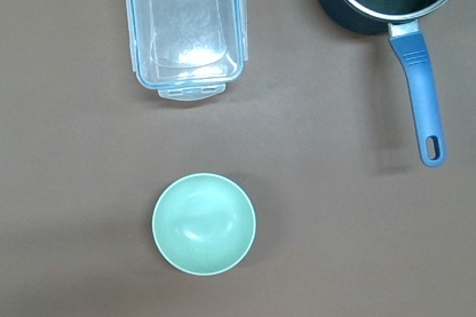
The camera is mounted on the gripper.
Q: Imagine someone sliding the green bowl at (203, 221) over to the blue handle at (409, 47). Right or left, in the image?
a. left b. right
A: b
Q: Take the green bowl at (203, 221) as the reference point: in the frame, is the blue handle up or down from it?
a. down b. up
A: b
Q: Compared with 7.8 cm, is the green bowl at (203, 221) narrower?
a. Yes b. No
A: b
